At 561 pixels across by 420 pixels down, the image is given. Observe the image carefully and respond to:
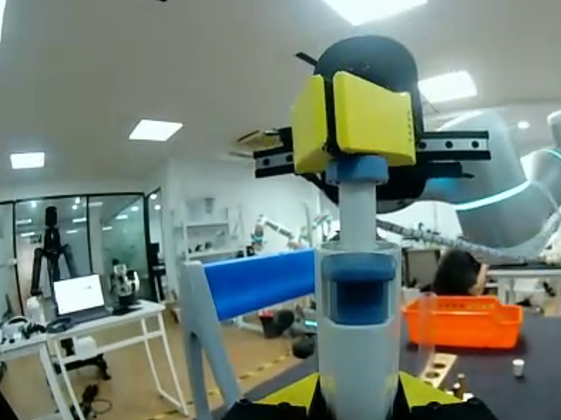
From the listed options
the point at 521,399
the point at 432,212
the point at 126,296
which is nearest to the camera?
the point at 521,399

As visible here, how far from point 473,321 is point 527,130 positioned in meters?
4.783

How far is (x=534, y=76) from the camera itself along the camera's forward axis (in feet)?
6.995

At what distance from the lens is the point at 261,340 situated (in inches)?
120.47

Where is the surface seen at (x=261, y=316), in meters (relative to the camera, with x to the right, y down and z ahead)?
(-0.236, 1.131, 3.126)

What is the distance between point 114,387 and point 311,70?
334.5 centimetres

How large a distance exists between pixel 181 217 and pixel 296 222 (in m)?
2.602

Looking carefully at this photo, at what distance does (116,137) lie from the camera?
3646 mm

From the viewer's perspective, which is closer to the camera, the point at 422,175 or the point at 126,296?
the point at 422,175

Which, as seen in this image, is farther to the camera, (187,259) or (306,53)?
(187,259)

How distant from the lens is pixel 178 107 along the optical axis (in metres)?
3.231

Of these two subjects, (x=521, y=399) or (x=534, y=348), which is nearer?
(x=521, y=399)

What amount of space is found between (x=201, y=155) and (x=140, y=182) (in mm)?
1746

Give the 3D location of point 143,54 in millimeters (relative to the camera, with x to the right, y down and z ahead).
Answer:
(-1233, -1332, 2140)

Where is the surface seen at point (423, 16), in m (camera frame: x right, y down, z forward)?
(0.936, -1.541, 1.780)

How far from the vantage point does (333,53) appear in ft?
0.580

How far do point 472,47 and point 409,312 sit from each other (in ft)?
8.472

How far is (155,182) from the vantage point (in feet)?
17.517

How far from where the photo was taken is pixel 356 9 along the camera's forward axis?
5.559ft

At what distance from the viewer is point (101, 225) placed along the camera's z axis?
5105 millimetres

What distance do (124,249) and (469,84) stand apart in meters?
6.075

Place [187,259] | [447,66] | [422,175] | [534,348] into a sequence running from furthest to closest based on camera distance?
[187,259] → [447,66] → [534,348] → [422,175]

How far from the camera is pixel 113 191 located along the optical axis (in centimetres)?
529.6
